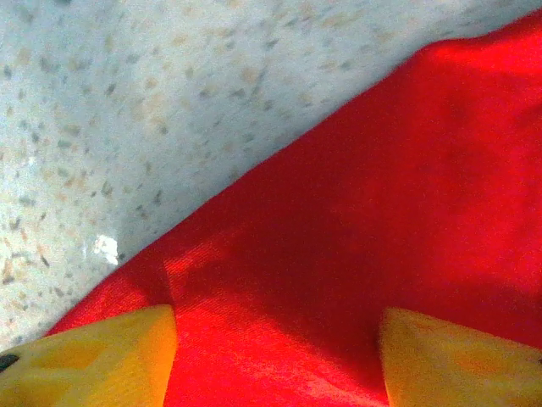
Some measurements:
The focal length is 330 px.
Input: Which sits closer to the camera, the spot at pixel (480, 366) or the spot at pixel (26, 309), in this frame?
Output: the spot at pixel (480, 366)
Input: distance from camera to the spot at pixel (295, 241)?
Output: around 90 millimetres
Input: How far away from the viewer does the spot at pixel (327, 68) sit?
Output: around 84 millimetres
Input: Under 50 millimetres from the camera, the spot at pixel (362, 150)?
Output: no
